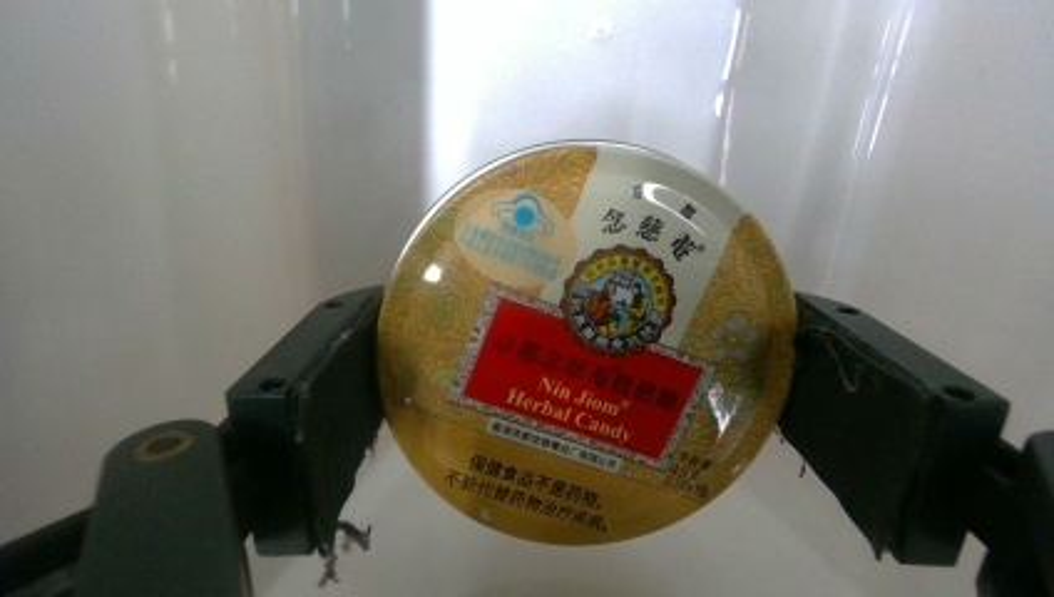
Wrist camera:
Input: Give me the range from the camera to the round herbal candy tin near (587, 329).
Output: 8.2 centimeters or so.
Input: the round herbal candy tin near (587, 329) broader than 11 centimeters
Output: No.
